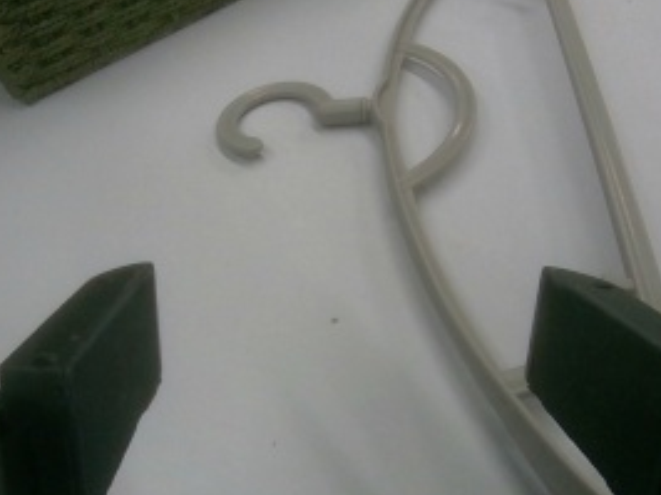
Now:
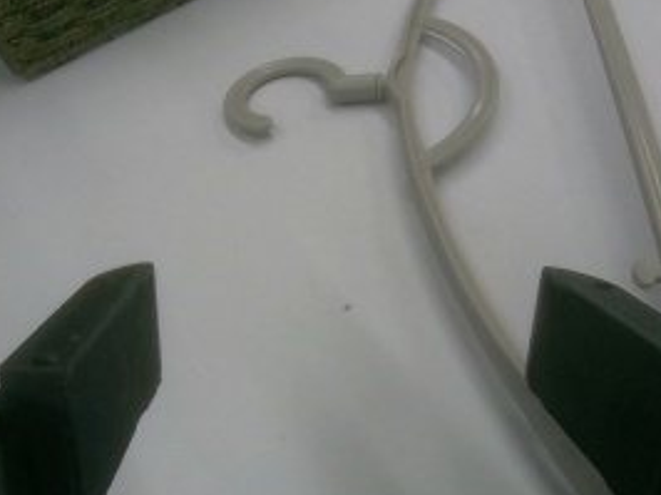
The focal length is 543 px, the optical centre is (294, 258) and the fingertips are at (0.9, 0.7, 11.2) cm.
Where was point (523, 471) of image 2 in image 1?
[501, 473]
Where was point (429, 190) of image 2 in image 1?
[411, 208]
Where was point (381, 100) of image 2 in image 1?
[366, 123]
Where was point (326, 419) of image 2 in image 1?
[316, 425]
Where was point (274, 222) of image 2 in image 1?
[265, 239]
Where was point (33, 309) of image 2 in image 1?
[32, 321]
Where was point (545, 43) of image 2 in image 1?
[519, 68]
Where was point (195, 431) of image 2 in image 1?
[188, 437]
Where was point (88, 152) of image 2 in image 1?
[85, 173]
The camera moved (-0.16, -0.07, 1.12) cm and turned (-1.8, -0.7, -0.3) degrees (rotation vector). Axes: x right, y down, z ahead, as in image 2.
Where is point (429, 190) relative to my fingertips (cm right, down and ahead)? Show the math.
Match in image 1: (411, 208)
Lens distortion: small
With the camera's turn undone = (411, 208) rotated by (1.8, 0.7, 0.3) degrees = (419, 191)
Parallax in x = 419 − 429 = -10 px
Pixels from centre = 419 − 294 = 125 px
Depth = (focal length × move right − pixels from centre × move ahead) ÷ parallax = (543 × (-0.16) − 125 × 1.12) ÷ (-10) = (-86.88 − 140) ÷ (-10) = -226.88 ÷ (-10) = 22.7 cm
Right of the camera = (x − centre x) × depth ÷ focal length = (429 − 294) × 22.7 ÷ 543 = 5.6 cm
Down from the camera = (y − centre y) × depth ÷ focal length = (190 − 258) × 22.7 ÷ 543 = -2.8 cm
Offset = (right, down, depth) − fingertips = (5.6, -2.8, 22.7) − (0.9, 0.7, 11.2) = (4.7, -3.5, 11.5) cm
Would closing now pinch that exact spot? no
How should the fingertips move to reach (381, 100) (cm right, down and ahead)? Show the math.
Match in image 1: (366, 123)
Lens distortion: small
With the camera's turn undone = (366, 123) rotated by (1.8, 0.7, 0.3) degrees = (374, 105)
Parallax in x = 374 − 381 = -7 px, too small to triangulate
Estimated depth ≈ 27.0 cm
Right of the camera = (x − centre x) × depth ÷ focal length = (381 − 294) × 27.0 ÷ 543 = 4.3 cm
Down from the camera = (y − centre y) × depth ÷ focal length = (100 − 258) × 27.0 ÷ 543 = -7.9 cm
Offset = (right, down, depth) − fingertips = (4.3, -7.9, 27.0) − (0.9, 0.7, 11.2) = (3.4, -8.6, 15.8) cm
Would closing now pinch that exact spot? no
